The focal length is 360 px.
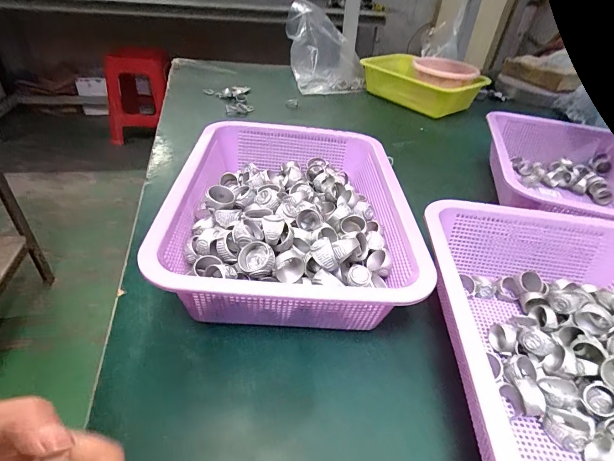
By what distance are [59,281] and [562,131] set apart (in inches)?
54.72

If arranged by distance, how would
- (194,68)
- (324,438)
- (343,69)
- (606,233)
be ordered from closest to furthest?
(324,438)
(606,233)
(194,68)
(343,69)

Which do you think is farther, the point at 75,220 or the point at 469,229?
the point at 75,220

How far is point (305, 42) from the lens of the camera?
0.96 meters

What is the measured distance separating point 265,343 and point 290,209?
12.2cm

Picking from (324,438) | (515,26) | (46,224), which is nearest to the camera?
(324,438)

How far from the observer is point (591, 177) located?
56.2 cm

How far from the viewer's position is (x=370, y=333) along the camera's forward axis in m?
0.33

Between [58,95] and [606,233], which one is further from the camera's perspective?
[58,95]

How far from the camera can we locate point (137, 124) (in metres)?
1.76

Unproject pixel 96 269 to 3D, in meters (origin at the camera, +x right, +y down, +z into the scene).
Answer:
(-0.704, 0.130, 1.220)

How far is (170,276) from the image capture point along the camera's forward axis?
25.5 cm

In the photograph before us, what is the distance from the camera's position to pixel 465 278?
38.0 cm

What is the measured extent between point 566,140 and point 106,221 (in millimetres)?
1478

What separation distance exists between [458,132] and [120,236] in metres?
1.21

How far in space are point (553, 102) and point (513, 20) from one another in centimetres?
179.9

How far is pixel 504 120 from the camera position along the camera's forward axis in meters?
0.61

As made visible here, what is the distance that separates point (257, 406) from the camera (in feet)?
0.89

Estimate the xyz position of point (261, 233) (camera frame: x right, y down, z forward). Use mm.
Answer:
(-39, 3, 315)

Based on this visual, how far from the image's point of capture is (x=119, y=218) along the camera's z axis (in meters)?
1.45

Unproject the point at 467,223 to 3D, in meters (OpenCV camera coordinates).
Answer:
(0.165, -0.007, 0.376)

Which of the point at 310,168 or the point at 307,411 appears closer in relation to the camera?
the point at 307,411

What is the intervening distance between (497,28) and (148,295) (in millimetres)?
2604
